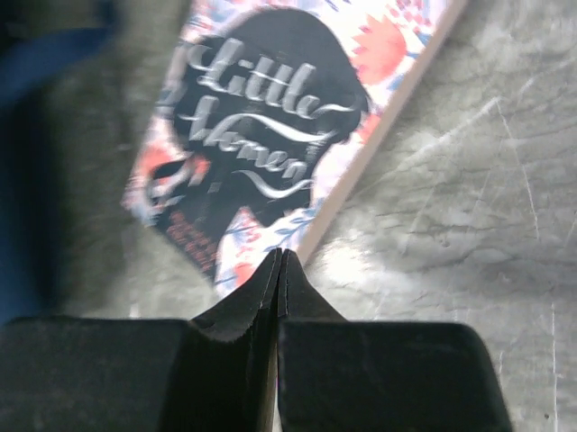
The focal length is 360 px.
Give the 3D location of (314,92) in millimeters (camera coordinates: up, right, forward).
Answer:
(59, 9, 172)

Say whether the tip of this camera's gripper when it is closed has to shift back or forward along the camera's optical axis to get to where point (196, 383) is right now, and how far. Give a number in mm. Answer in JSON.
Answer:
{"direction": "back", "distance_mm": 111}

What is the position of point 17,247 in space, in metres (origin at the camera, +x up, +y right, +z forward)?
(-0.024, -0.201, 0.253)

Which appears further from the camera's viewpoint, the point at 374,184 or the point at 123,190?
the point at 123,190

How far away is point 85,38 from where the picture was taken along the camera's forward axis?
24.6 centimetres

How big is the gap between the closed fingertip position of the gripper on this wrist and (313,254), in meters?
0.07

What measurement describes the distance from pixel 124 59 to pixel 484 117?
9.35 inches

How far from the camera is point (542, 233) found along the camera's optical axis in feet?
0.54

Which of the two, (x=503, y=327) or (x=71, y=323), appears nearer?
(x=71, y=323)

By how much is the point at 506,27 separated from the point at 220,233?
177 mm

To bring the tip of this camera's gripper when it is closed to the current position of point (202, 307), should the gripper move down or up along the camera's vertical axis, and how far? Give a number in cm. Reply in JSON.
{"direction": "down", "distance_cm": 5.0}

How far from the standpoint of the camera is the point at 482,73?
0.17 meters

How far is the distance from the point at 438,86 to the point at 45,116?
0.30 meters

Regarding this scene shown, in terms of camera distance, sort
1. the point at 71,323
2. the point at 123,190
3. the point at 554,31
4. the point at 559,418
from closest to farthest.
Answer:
1. the point at 71,323
2. the point at 554,31
3. the point at 559,418
4. the point at 123,190

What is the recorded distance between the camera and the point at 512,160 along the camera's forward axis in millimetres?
166

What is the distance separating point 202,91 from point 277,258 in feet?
0.40

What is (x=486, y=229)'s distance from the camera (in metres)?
0.17

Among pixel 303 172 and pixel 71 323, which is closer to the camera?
pixel 71 323

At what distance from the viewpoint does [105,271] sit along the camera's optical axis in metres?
0.30

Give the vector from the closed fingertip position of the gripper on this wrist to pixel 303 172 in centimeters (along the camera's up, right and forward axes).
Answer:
(3.9, 0.9, 2.9)

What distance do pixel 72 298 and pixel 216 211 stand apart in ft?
0.69

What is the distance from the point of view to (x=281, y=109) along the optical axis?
18.2 cm

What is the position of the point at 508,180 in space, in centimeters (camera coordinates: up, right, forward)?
(1.6, 10.1, 16.8)

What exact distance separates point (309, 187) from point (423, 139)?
6.4 centimetres

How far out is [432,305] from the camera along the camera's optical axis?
7.53 inches

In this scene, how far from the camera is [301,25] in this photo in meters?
0.17

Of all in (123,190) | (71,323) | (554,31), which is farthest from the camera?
(123,190)
